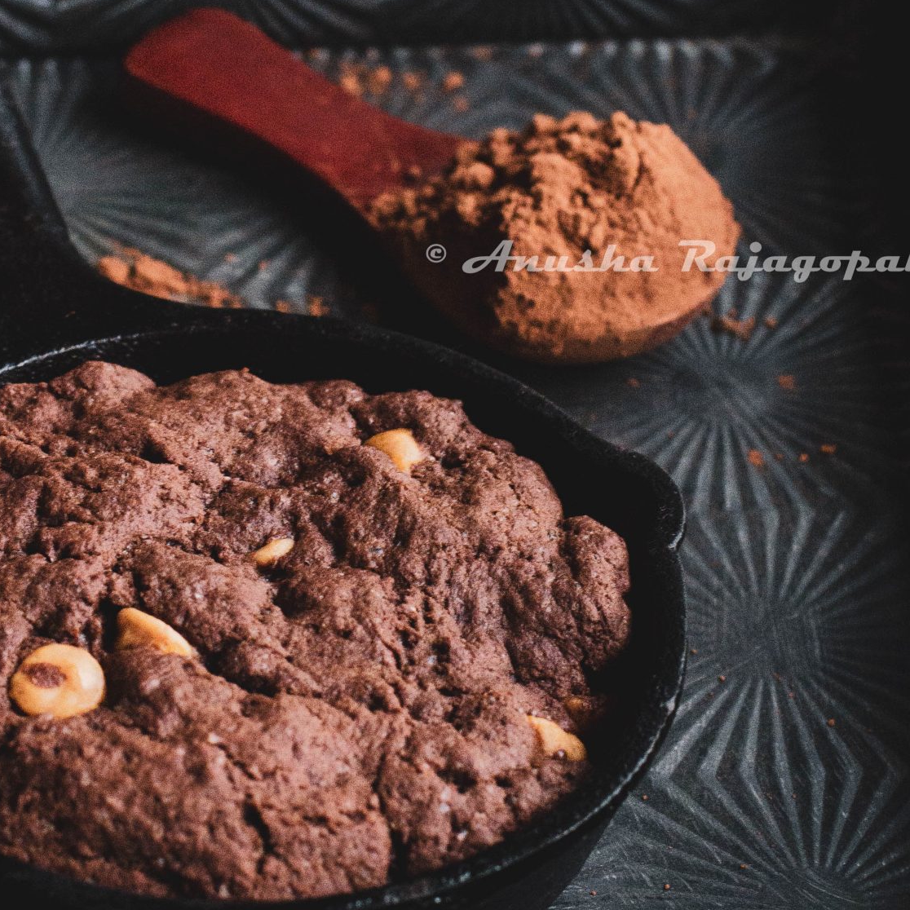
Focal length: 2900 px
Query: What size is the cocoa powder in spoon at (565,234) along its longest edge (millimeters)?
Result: 51mm
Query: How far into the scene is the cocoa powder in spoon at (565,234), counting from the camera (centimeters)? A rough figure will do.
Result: 41cm
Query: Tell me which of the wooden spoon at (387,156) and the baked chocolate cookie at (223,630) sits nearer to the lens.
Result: the baked chocolate cookie
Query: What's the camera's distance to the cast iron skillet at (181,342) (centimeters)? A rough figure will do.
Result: 39cm
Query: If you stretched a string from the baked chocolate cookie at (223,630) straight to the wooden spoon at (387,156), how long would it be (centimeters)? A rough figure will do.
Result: 11cm
